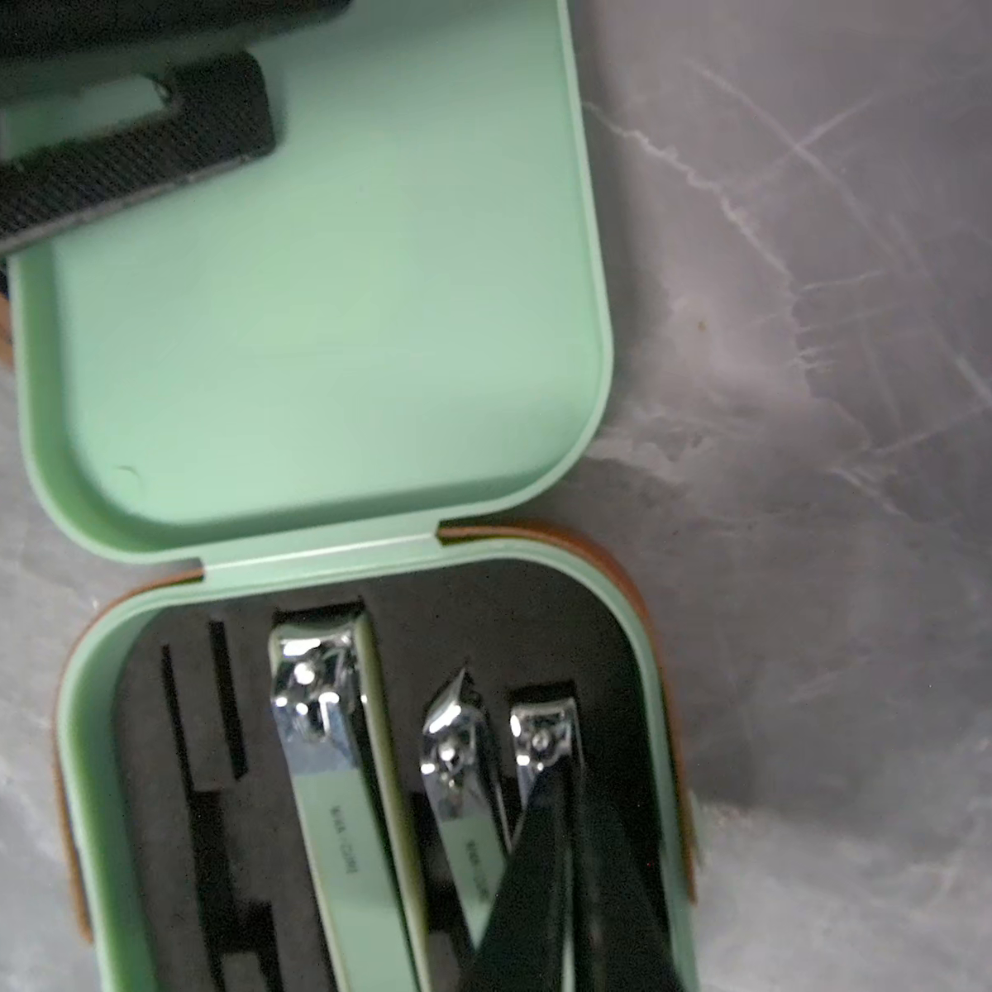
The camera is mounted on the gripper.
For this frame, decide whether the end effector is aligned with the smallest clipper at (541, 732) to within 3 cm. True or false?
true

